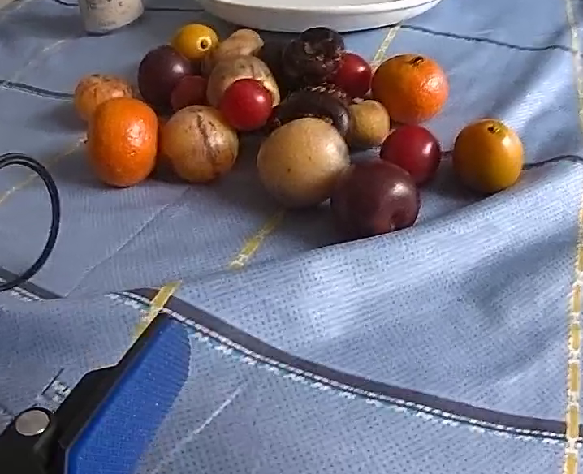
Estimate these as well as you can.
The distance between the lens and pixel [580, 224] is 22 cm.
A string stretched from pixel [448, 196] to pixel [580, 224] would measure 7 cm.
The distance from the camera to pixel [179, 450] is 15 cm.
Seen from the camera, pixel [448, 196] lies at a depth of 25 cm.
Comparing pixel [166, 382] and pixel [254, 154], the smaller distance from the camera belongs to pixel [166, 382].
